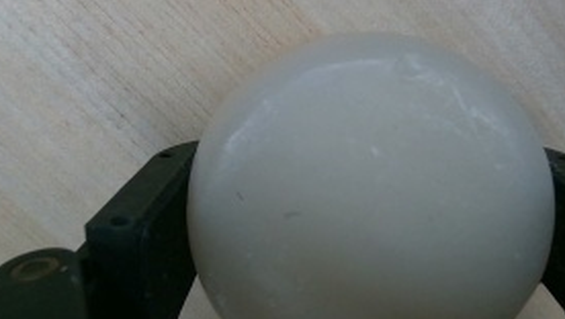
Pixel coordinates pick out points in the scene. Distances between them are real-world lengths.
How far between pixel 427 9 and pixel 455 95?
4.7 centimetres

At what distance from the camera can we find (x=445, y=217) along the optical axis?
0.063 meters

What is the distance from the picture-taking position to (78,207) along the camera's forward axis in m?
0.113

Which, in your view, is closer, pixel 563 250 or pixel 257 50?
pixel 563 250

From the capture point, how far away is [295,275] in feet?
0.219

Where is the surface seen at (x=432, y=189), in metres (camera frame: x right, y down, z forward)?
(0.022, 0.004, 0.062)

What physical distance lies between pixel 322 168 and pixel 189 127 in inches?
2.12

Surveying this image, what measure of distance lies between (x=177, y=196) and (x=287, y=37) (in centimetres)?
4.7

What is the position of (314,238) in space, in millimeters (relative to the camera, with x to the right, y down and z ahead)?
(5, 11, 65)

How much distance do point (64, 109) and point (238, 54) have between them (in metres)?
0.043

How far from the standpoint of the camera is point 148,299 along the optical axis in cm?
6.8

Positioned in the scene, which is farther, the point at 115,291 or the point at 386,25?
the point at 386,25

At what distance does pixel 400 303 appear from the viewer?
66 millimetres

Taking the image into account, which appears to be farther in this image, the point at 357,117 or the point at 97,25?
the point at 97,25

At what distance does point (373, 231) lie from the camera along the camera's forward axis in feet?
0.209

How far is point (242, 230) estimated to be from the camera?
66 millimetres

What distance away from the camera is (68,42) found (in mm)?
104
